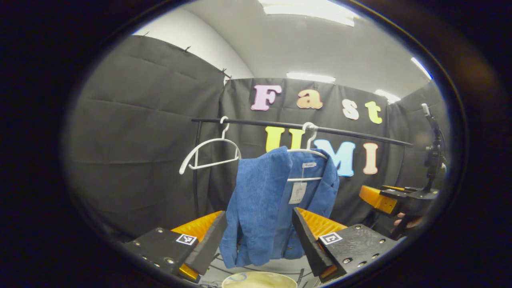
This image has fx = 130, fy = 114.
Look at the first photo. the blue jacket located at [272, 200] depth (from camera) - 30 centimetres.
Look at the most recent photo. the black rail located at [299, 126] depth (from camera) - 39 centimetres.
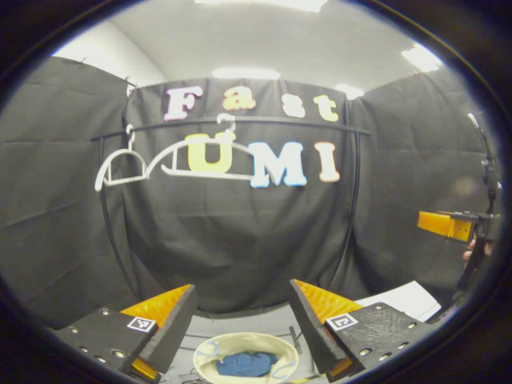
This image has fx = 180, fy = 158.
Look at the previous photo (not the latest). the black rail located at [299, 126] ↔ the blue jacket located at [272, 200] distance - 27 centimetres.
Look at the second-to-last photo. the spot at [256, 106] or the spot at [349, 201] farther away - The spot at [256, 106].
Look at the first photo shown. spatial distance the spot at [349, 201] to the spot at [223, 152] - 123 centimetres.
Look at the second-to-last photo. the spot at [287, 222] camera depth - 39 centimetres.
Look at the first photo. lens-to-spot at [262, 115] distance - 115 centimetres.
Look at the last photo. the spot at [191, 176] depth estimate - 105 centimetres.
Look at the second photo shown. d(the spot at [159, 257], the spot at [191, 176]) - 68 centimetres.
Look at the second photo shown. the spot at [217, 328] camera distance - 82 centimetres.
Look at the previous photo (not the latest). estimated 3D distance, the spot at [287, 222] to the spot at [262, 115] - 100 centimetres.
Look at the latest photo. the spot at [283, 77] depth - 251 centimetres.
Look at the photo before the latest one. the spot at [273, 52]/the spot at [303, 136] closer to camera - The spot at [303, 136].
